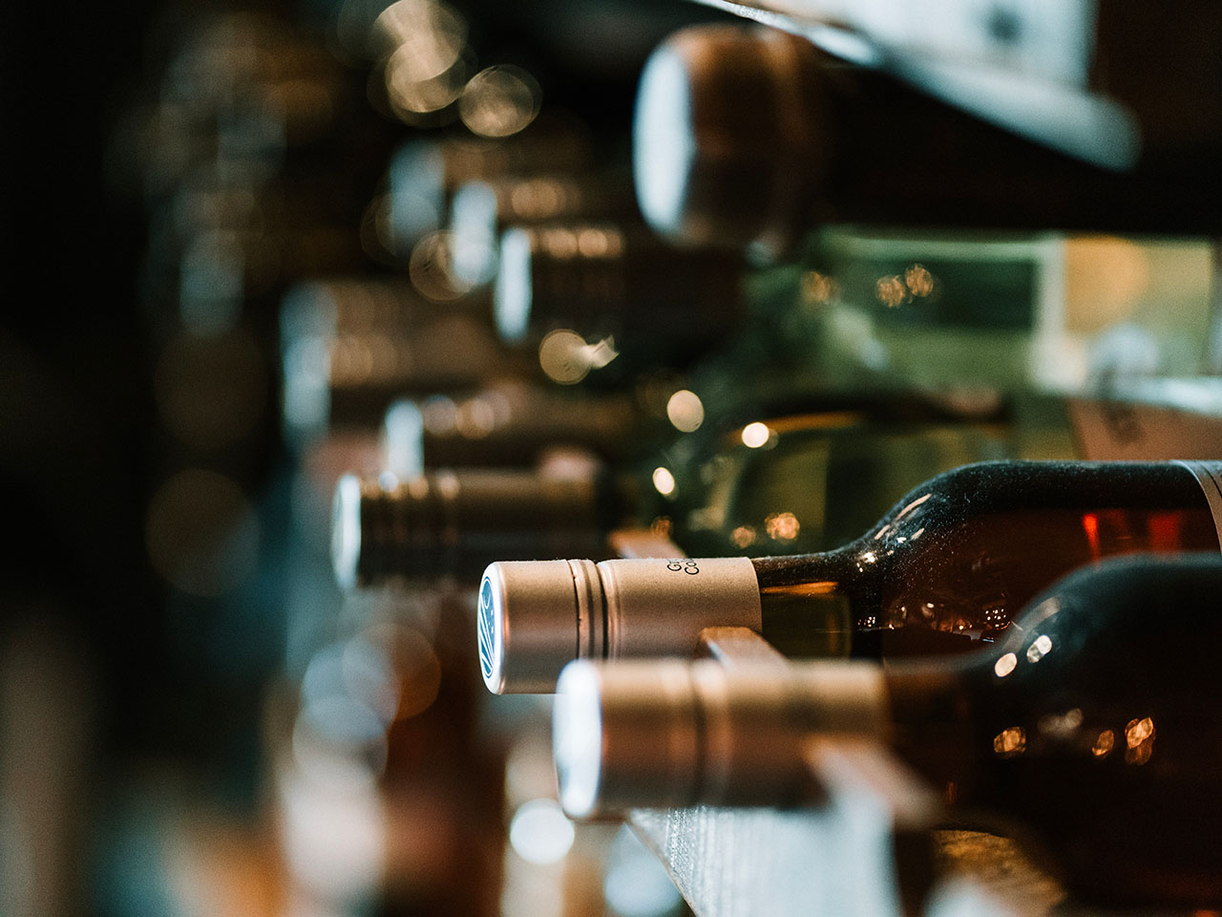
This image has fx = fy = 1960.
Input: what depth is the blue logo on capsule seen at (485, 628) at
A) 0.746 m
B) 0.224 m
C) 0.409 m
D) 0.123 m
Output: C
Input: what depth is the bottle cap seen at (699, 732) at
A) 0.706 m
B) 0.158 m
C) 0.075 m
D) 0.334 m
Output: D
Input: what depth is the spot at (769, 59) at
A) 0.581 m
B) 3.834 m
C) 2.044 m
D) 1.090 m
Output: A
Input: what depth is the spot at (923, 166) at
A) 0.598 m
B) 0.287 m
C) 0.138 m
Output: A
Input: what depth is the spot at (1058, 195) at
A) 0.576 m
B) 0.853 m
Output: A
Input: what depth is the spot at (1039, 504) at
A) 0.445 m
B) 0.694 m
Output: A
